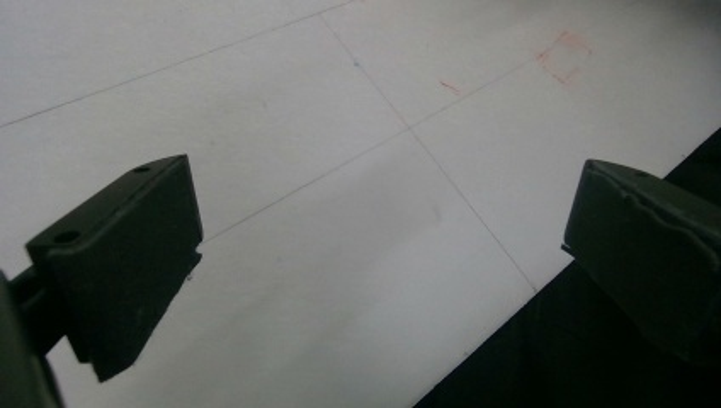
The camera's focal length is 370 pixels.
Prompt: Say which is more distant from the camera: the surface at 300,361 or the surface at 386,199.
Response: surface at 386,199

Prompt: What's the camera's distance to the surface at 374,223, in inches? Digits only.
Response: 7.1

Prompt: How far is the surface at 169,237 from where the picture was taken, in inches? Digits only.
Response: 3.0

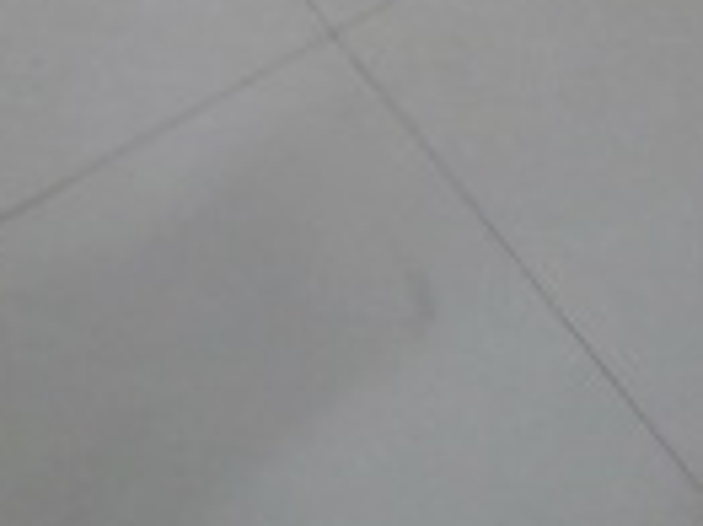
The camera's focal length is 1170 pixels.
Prompt: Say which is more distant from the camera: the surface at 265,389 or the surface at 405,45.
Response: surface at 405,45

Prompt: What's the camera's distance to the surface at 560,324, in inches? Digits only.
Response: 7.9

Prompt: How far is the surface at 560,110 from where the picture was taken, in inches? Digits only.
Response: 8.6

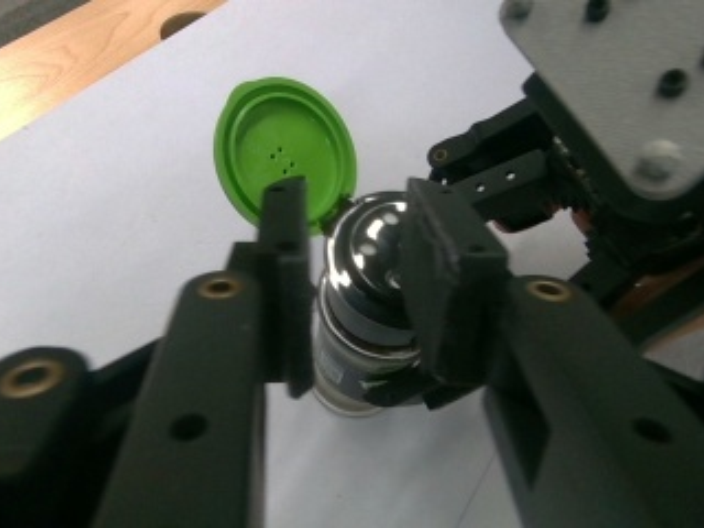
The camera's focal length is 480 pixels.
Prompt: Say which is more distant from the camera: the surface at 491,100 or the surface at 661,315.
Response: surface at 491,100

Prompt: What's the camera's distance to the surface at 405,379, in inches? Digits only.
Response: 6.3

Prompt: How far is the surface at 278,432 from where the picture was taken, in inches? Digits only.
Response: 7.7

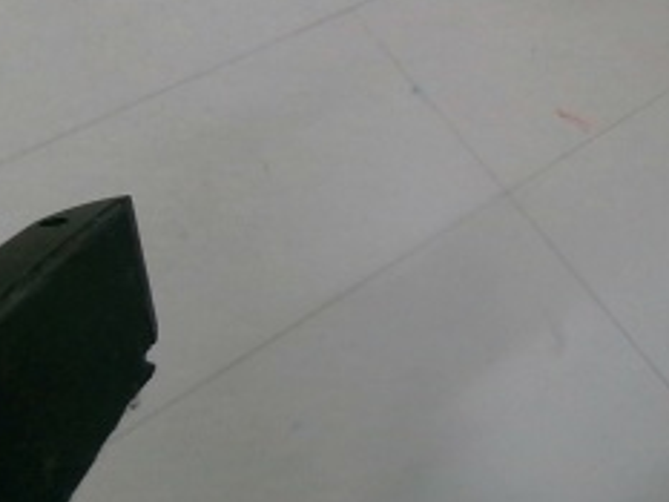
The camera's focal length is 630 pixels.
Prompt: What's the camera's distance to the surface at 397,136, in inches? Digits only.
Response: 8.3

Prompt: How far is the surface at 590,93 from where the picture was taken, in inches? Digits only.
Response: 8.7

